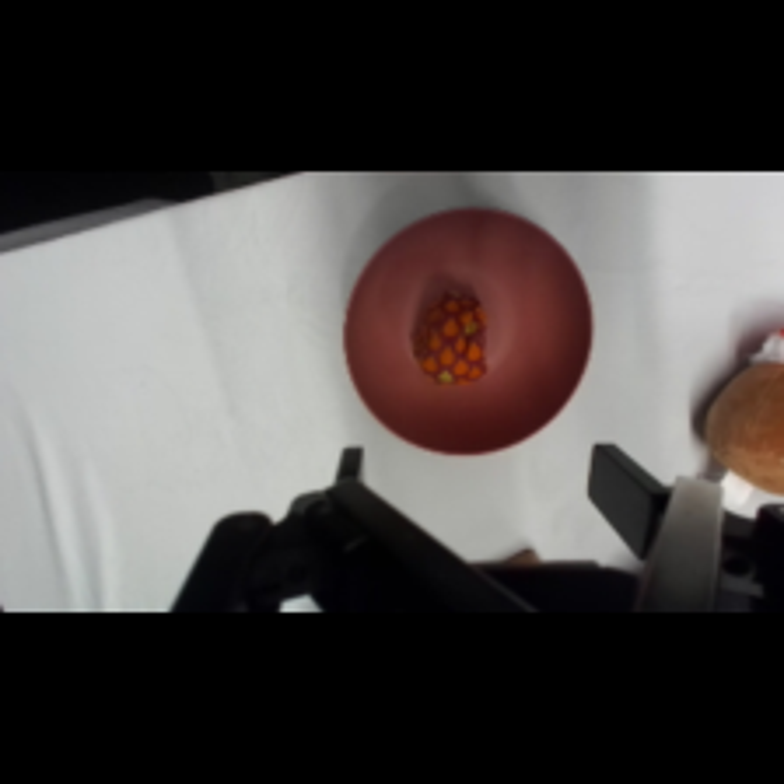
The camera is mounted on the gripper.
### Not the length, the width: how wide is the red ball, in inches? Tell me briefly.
Somewhere near 1.9 inches.

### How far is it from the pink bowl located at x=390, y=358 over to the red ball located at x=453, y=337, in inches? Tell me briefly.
Around 2.6 inches.

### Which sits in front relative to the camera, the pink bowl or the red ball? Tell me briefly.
The red ball, by the look of it.

